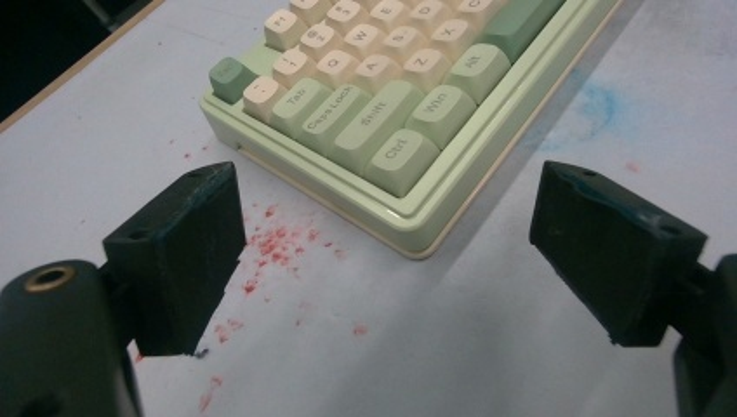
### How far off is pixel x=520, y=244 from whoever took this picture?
12.7 centimeters

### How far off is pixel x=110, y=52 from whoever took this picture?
34.9 centimeters

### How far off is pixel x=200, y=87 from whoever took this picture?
25.8 centimeters

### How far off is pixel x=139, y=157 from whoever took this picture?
23.6 centimeters

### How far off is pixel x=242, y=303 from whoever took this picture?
15.1 centimeters

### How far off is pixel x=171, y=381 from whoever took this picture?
14.2 centimeters

